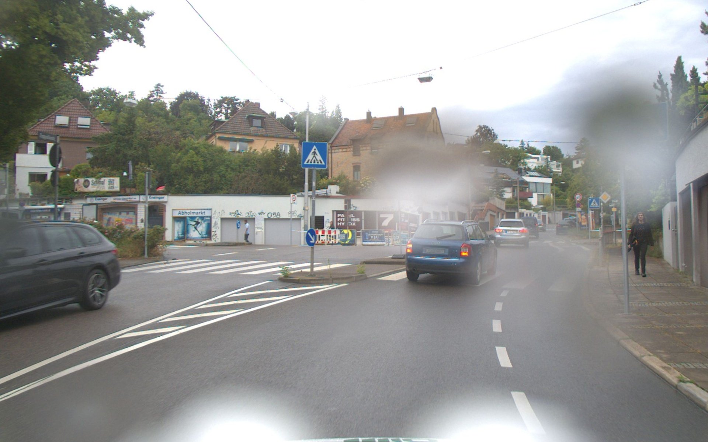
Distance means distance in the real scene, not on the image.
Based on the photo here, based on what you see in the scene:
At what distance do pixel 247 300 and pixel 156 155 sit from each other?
131 ft

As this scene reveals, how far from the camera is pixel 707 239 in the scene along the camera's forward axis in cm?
1298

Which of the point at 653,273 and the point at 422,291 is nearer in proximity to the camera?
the point at 422,291

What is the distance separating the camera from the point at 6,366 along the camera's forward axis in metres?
6.14

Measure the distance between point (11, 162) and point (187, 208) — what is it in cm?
2776

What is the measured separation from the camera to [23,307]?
8318mm

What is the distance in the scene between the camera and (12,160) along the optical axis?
14.3 metres

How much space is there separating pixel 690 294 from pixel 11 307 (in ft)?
37.8

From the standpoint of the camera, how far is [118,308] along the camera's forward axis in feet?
33.6

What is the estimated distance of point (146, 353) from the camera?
6.59 metres

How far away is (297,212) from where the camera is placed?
138 feet

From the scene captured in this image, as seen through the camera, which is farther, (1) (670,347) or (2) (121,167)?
(2) (121,167)

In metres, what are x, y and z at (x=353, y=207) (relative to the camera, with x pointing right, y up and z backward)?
(-0.46, 0.66, -43.78)

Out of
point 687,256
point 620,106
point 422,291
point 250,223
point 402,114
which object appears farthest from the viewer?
point 402,114

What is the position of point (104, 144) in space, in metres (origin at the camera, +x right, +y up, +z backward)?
(-20.79, 5.62, -48.40)

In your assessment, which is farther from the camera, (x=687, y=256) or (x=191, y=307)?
(x=687, y=256)

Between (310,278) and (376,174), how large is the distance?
57.6 metres

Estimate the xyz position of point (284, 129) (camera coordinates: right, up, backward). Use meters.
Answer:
(-8.05, 9.02, -63.69)

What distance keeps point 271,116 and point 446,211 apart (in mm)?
21296

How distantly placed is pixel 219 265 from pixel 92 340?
35.6 feet

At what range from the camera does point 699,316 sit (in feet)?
29.0

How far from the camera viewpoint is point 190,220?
41.9 meters

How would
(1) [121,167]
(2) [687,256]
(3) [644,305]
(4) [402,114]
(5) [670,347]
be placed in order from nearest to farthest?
(5) [670,347] < (3) [644,305] < (2) [687,256] < (1) [121,167] < (4) [402,114]
